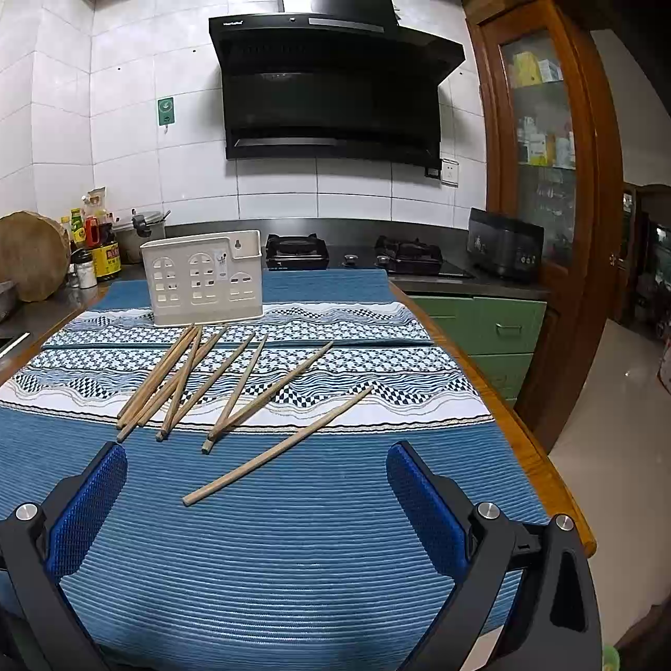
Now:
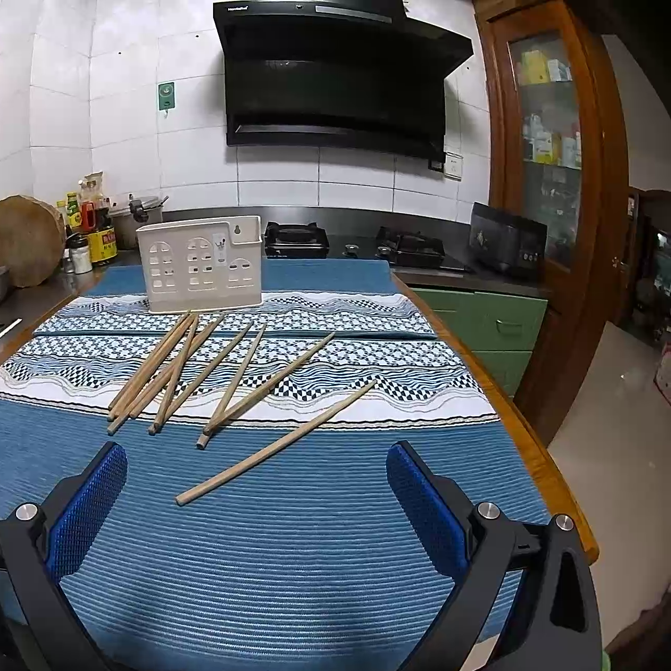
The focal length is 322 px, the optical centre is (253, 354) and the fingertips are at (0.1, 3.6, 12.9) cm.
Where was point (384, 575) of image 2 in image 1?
[380, 568]
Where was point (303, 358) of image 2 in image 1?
[302, 367]
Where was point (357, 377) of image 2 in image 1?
[355, 383]
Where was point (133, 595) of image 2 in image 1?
[137, 592]
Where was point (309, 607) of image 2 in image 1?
[309, 599]
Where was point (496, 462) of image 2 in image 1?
[490, 460]
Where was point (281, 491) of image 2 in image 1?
[282, 492]
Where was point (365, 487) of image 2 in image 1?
[362, 487]
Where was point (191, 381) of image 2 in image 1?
[196, 390]
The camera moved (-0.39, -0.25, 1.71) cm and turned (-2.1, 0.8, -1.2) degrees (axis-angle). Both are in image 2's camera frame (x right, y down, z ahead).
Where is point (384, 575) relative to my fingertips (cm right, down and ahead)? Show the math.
Match in image 1: (380, 568)
Lens distortion: too large to triangulate
Estimated depth ≈ 16.0 cm
Right of the camera ≈ 8.5 cm
Down from the camera ≈ 14.4 cm
From the fingertips = (right, down, depth) − fingertips = (8.5, 14.4, 16.0) − (0.1, 3.6, 12.9) = (8.4, 10.8, 3.1) cm
Between the fingers? no
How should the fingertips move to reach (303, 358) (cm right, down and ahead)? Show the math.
Match in image 1: (302, 367)
Lens distortion: small
Without the rotation = (302, 367) rotated by (2.1, -0.8, 1.2) degrees = (297, 356)
Shift in x = 297 − 303 = -6 px, too small to triangulate
Estimated depth ≈ 36.9 cm
Right of the camera = (x − centre x) × depth ÷ focal length = (303 − 253) × 36.9 ÷ 322 = 5.7 cm
Down from the camera = (y − centre y) × depth ÷ focal length = (358 − 354) × 36.9 ÷ 322 = 0.5 cm
From the fingertips = (right, down, depth) − fingertips = (5.7, 0.5, 36.9) − (0.1, 3.6, 12.9) = (5.6, -3.1, 24.0) cm
Between the fingers? no
